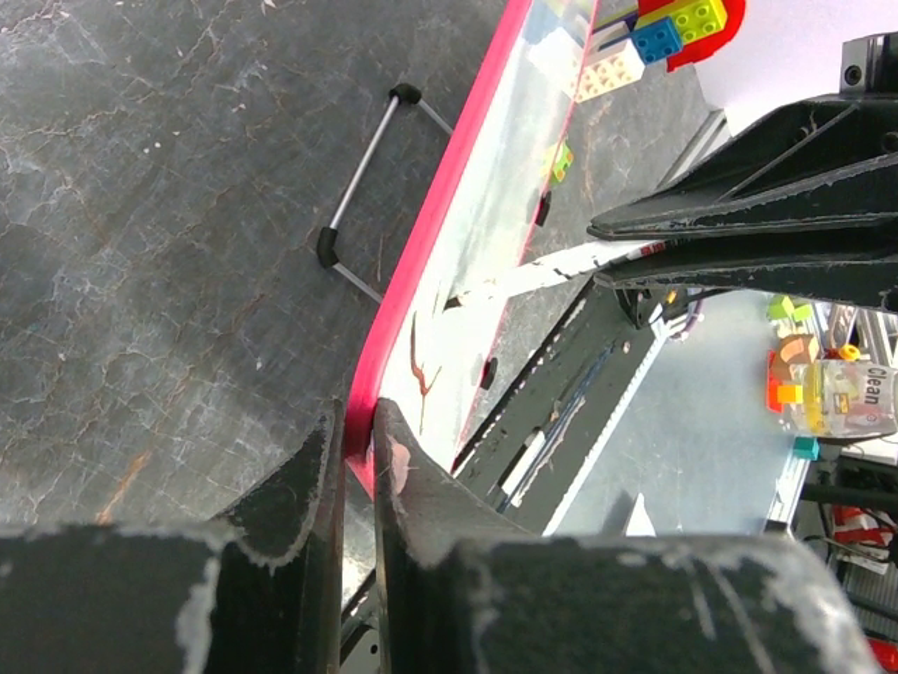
Is the board located at [434, 274] left or right of the gripper, and by how much? (Unit: cm) No need to be exact. Answer in JSON. Count right as positive.
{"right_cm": 2}
In gripper-forward terms, how far away is the board located at [434, 274] from the tips? (Unit: cm) No need to be exact. Answer in JSON.
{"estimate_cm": 3}
